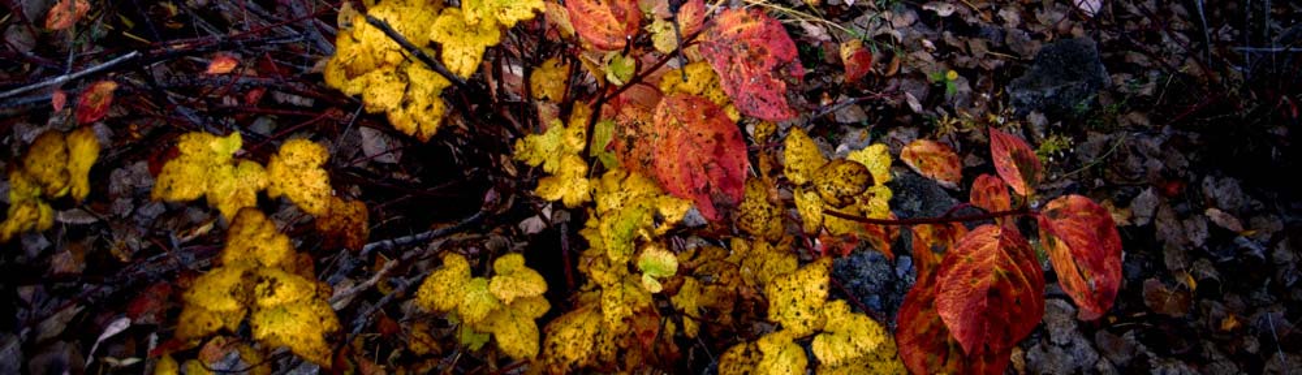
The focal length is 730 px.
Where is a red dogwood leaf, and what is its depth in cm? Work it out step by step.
Pixel: (990, 291)
Edges: (984, 354), (996, 225)
Size in pixels = √((996 - 984)² + (354 - 225)²) = 130 px
Physical size ≈ 7.5 cm
Depth = focal length · physical size / size in pixels = 730 · 7.5 / 130 = 42.1 cm
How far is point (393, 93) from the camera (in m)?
0.454
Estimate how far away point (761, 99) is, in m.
0.448
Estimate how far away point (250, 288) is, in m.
0.451
